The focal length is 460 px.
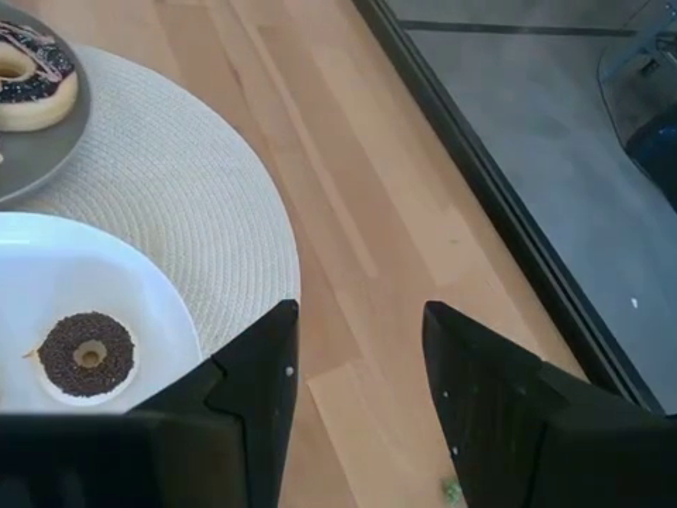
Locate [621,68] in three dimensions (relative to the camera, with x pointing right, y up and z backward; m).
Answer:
(1.677, 1.101, -2.756)

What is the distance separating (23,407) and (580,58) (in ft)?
10.368

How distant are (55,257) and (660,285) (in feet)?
7.317

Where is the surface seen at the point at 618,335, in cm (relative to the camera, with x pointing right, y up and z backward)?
(100.7, -29.2, -168.3)

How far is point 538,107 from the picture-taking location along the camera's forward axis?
87.82 inches

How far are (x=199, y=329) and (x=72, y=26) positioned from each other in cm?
27.8

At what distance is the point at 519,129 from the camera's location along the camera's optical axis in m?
2.074

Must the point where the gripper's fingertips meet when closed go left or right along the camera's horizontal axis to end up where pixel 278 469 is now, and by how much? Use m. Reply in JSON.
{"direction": "left", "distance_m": 0.018}

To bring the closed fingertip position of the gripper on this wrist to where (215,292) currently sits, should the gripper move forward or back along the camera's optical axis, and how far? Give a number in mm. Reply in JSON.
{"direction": "forward", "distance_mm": 191}

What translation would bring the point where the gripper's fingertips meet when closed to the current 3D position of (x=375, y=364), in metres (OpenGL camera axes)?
(0.020, -0.061, -0.216)

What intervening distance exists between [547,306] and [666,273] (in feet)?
6.451

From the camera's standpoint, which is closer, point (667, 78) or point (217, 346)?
point (217, 346)

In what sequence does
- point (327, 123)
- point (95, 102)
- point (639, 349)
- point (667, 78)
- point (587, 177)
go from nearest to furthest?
1. point (95, 102)
2. point (327, 123)
3. point (639, 349)
4. point (587, 177)
5. point (667, 78)

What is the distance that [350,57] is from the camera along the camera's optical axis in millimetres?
487

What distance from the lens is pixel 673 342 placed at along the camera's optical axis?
1791 millimetres

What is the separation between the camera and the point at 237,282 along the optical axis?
311mm

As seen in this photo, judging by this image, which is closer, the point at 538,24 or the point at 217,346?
the point at 217,346

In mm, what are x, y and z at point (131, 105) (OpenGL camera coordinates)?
(-160, 115, -346)

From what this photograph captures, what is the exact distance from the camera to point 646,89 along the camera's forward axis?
281.2 centimetres

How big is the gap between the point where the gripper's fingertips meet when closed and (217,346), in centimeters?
19.8

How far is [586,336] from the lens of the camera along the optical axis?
406 millimetres

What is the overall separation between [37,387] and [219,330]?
10.2 centimetres

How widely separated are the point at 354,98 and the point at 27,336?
0.348 metres

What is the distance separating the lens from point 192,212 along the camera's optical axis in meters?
0.323

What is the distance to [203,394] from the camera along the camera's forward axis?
6.3 centimetres

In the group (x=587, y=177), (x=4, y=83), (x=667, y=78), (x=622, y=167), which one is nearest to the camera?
(x=4, y=83)

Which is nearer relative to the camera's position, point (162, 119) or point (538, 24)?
point (162, 119)
